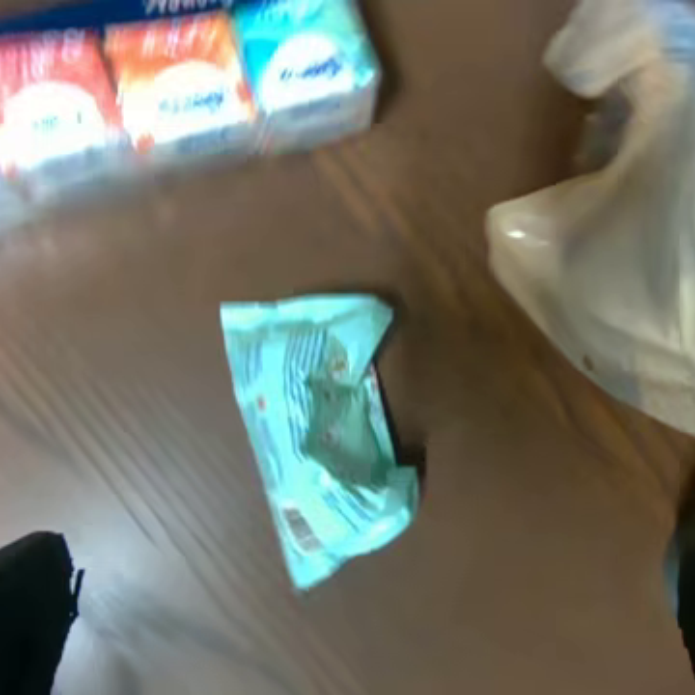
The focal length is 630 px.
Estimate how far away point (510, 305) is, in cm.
32.1
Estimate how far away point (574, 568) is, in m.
0.310
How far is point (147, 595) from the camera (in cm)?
28.9
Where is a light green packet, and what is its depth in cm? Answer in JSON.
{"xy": [300, 340], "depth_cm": 26.8}
